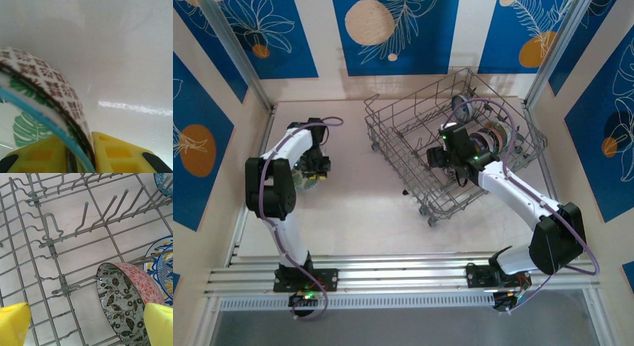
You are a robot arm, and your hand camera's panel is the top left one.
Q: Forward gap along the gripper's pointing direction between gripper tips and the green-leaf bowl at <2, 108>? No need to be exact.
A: Still 3 centimetres.
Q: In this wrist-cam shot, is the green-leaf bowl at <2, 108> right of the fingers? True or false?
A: false
